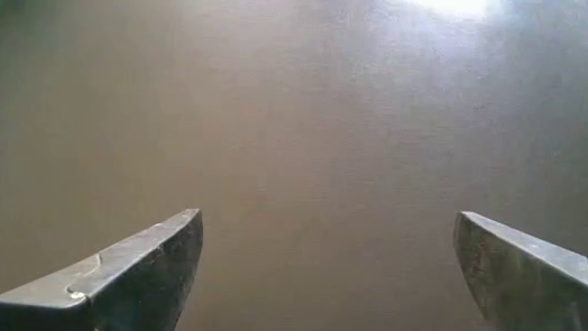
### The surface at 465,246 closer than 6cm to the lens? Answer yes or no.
no

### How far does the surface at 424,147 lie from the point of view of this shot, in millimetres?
Estimated at 202mm.

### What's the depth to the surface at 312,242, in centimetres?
17.3cm.

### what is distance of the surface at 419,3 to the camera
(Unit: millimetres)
Roughly 251mm from the viewpoint.

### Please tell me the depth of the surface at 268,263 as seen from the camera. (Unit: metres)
Roughly 0.167m.

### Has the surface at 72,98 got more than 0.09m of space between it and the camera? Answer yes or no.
yes

